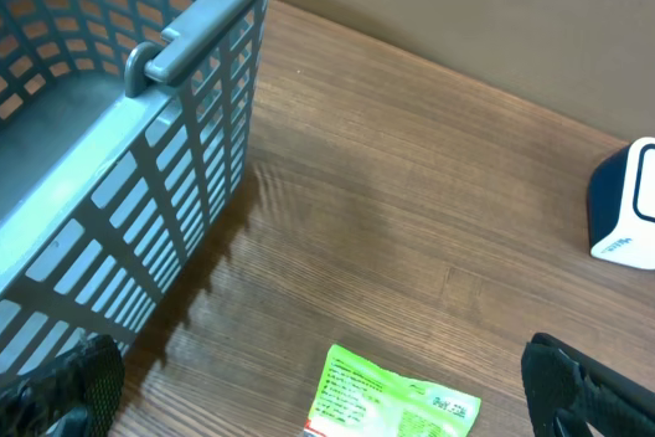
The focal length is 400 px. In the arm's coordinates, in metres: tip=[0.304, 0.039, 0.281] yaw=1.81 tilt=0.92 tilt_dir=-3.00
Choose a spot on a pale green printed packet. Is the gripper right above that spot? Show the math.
Pale green printed packet: at (371, 404)
Going straight down, the gripper lands at: (280, 398)
Gap right in the picture ~ 0.077 m
Gap up in the picture ~ -0.005 m
Picture right, in the arm's axes = (cos(yaw), sin(yaw)) = (cos(1.81), sin(1.81)) = (-0.237, 0.972)
Picture up, in the arm's axes = (-sin(yaw), cos(yaw)) = (-0.972, -0.237)
Move = gap right * picture right + gap up * picture up = 0.077 * (-0.237, 0.972) + (-0.005) * (-0.972, -0.237) = (-0.013, 0.076) m
Goal = tip + move = (0.304, 0.039) + (-0.013, 0.076) = (0.291, 0.115) m
Length of the move = sqrt((-0.013)**2 + 0.076**2) = 0.077 m
Lined up (within 0.02 m)? 0.077 >= 0.02, so no
